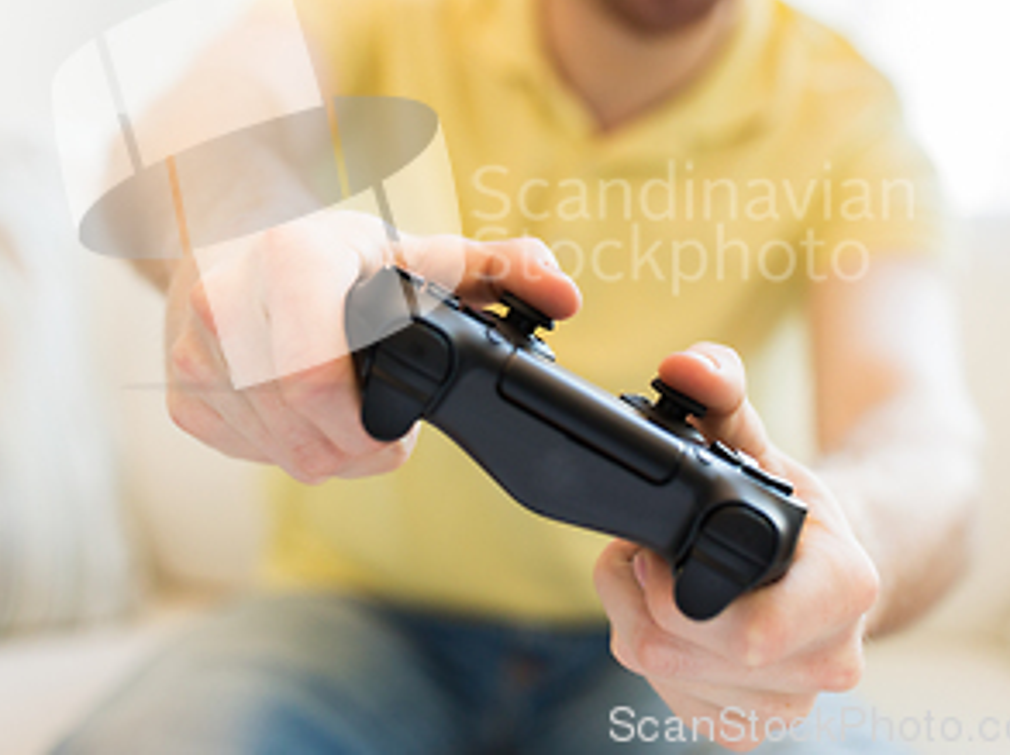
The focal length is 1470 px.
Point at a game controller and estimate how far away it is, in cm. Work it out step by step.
Position in the image: (570, 436)
Edge pixels: (349, 308), (787, 563)
Apparent size = sqrt((787 - 349)^2 + (563 - 308)^2) = 507 px
Physical size ≈ 15.5 cm
Depth = focal length * physical size / apparent size = 1470 * 15.5 / 507 = 44.9 cm
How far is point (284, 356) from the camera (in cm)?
45.8
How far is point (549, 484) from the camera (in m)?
0.452
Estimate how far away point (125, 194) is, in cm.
49.8
